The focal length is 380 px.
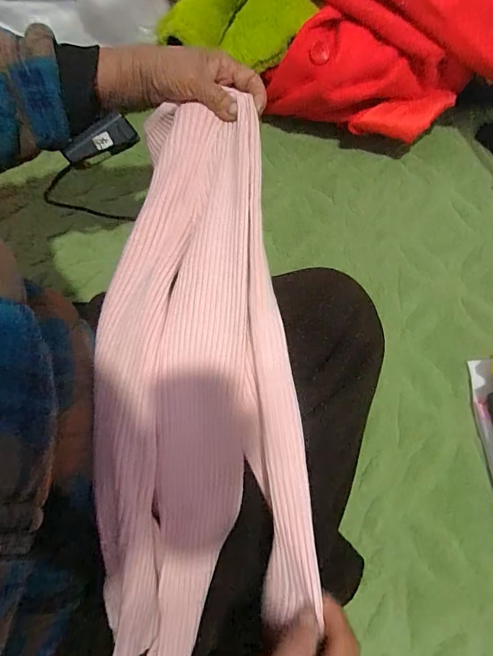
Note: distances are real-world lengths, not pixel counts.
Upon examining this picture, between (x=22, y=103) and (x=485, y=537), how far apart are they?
0.585m

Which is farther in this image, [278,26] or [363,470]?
[278,26]

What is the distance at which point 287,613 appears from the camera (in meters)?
0.279

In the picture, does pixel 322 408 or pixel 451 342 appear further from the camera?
pixel 451 342

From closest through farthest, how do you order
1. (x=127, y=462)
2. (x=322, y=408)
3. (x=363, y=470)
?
(x=127, y=462) → (x=322, y=408) → (x=363, y=470)

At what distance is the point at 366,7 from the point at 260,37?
14.7cm

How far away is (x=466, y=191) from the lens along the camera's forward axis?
1.783 ft

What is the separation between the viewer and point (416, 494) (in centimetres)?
40.9

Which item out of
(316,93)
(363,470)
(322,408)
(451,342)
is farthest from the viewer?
(316,93)

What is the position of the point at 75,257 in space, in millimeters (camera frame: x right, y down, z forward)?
(-234, -103, 543)

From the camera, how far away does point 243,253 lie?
312mm

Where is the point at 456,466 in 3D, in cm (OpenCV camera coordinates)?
(23.1, 14.7, 41.4)

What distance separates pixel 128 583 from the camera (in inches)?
12.36

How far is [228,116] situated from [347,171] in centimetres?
29.3

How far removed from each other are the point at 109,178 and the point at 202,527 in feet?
1.700

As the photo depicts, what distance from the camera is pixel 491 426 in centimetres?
41.6

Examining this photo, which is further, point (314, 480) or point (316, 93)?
point (316, 93)

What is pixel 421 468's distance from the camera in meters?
0.416

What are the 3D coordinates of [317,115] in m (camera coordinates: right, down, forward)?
(0.113, -0.335, 0.549)

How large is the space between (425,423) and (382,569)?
0.149 metres

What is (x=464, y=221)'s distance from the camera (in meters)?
0.523

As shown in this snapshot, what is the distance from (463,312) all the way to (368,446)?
0.218m

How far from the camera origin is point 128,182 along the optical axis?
0.607 metres
